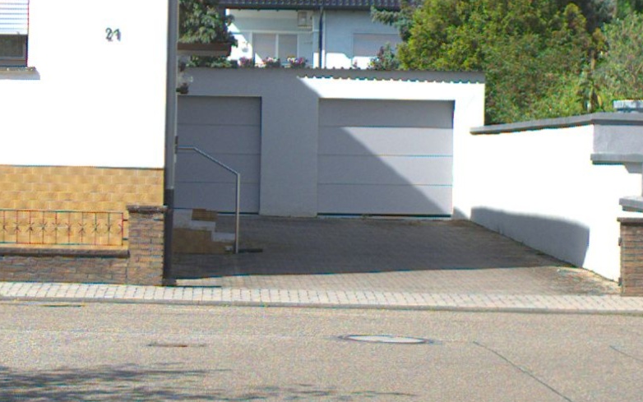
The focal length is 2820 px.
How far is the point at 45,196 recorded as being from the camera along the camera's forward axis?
31.8 metres

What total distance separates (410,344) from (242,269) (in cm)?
1122

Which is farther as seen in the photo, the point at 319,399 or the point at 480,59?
the point at 480,59

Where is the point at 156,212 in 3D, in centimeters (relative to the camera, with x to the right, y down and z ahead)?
(-175, 12, 2983)

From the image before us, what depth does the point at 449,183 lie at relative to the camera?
169ft

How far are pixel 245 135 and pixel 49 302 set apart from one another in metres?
25.0

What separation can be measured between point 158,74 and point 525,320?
25.4 feet

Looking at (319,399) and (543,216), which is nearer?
(319,399)

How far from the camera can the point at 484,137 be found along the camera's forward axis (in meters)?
51.1

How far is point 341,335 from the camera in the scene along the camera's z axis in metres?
23.1

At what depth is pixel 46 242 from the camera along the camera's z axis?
104 feet

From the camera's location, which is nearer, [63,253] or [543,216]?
[63,253]

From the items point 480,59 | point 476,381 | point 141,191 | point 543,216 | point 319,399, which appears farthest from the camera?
point 480,59

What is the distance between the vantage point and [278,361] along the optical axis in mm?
20524

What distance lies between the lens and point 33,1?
31.8m

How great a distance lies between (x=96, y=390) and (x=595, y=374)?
406 cm

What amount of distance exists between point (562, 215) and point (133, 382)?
893 inches

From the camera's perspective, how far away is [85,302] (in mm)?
26646

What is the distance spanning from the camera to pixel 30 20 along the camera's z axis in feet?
104

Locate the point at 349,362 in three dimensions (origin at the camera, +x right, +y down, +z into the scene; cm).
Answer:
(20, 115, 2037)

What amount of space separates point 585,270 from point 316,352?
543 inches

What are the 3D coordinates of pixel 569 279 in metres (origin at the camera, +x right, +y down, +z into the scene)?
(2.89, 0.90, 33.02)

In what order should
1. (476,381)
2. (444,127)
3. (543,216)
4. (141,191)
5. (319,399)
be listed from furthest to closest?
1. (444,127)
2. (543,216)
3. (141,191)
4. (476,381)
5. (319,399)
